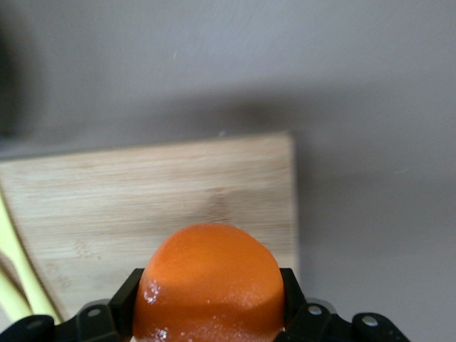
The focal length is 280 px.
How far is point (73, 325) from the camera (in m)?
0.10
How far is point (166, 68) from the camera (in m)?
0.19
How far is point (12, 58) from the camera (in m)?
0.20
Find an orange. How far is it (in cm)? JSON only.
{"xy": [211, 284], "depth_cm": 10.8}
